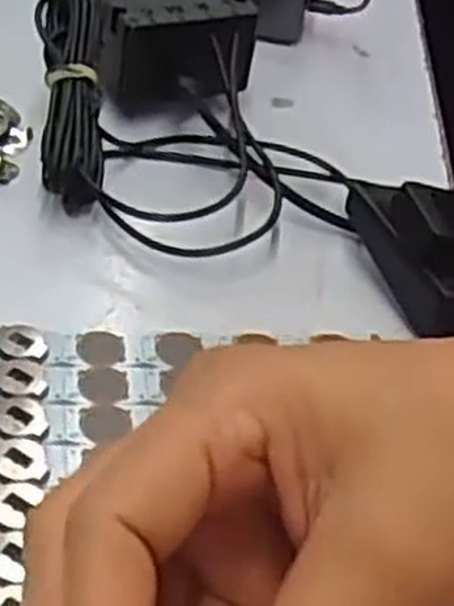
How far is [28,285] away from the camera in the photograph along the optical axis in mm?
398

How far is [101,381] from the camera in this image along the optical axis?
1.196 feet

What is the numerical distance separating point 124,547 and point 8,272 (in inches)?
8.94

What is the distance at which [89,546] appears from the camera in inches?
7.71

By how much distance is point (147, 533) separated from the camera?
0.646 ft

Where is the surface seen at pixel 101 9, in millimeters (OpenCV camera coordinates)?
(-59, -138, 458)

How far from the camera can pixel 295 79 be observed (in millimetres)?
566

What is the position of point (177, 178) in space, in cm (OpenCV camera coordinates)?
(-2.4, -5.9, 47.5)

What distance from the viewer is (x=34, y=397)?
34.9 centimetres

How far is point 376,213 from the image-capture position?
41.6 cm

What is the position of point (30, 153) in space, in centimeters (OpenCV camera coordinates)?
(-9.1, -6.9, 45.4)

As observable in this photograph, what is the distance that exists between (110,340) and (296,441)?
0.587 feet

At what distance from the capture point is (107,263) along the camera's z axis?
42.0 cm

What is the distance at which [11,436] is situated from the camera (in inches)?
13.21
